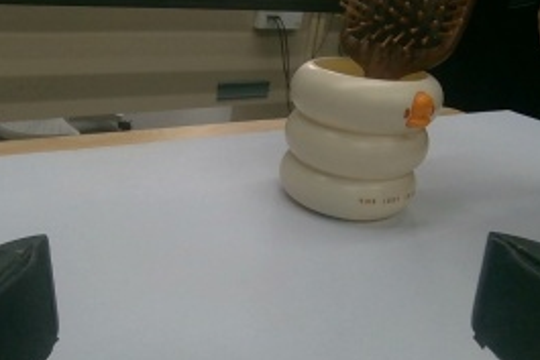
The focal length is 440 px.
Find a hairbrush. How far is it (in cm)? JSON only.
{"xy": [406, 15], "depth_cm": 28.8}
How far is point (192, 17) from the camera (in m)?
1.40
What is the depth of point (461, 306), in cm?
24.3
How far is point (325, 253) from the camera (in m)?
0.28
